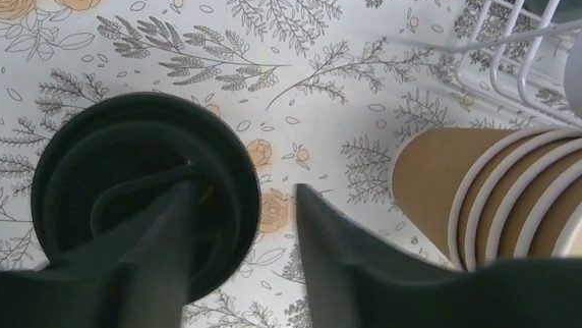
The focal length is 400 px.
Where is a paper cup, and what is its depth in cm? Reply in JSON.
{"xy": [515, 206], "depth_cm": 14.5}
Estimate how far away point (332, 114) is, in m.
0.254
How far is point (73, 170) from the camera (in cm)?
14.2
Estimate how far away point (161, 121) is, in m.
0.147
